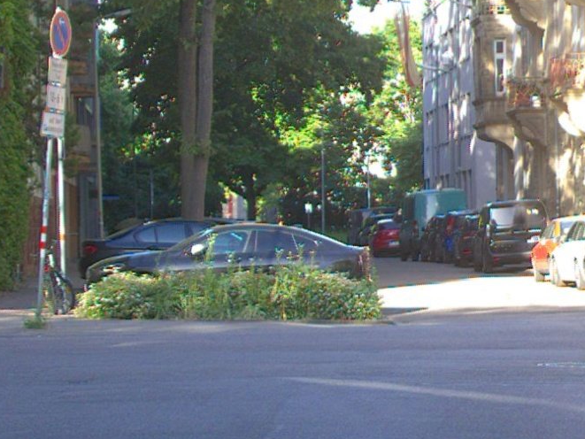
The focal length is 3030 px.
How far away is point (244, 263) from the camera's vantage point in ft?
155

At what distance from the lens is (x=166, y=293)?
42249mm

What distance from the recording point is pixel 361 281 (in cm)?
4253

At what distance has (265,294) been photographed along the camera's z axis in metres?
42.6

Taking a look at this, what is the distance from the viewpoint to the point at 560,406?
2210 cm

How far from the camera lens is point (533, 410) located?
21575 millimetres
